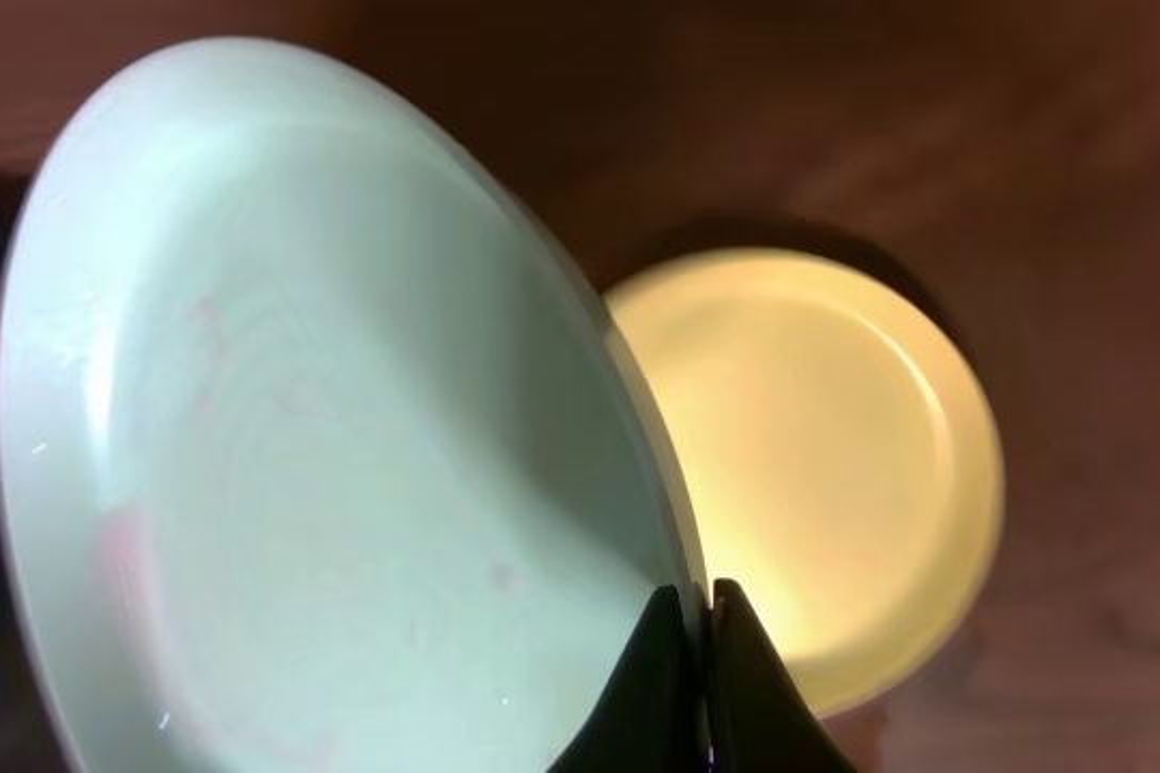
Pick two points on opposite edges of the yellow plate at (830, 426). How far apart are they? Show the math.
Actual size: about 18.4 cm
Edges: (759, 250), (914, 669)
Size in the image = sqrt((914 - 759)^2 + (669 - 250)^2) = 447 px
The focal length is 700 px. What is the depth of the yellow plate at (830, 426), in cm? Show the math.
Distance = focal length * actual size / size in the image = 700 * 18.4 / 447 = 28.8 cm
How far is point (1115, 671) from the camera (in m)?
0.30
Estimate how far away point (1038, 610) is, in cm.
29.6
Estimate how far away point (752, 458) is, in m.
0.28
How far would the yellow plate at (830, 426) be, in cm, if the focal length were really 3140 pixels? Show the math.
Distance = focal length * actual size / size in the image = 3140 * 18.4 / 447 = 129.3 cm
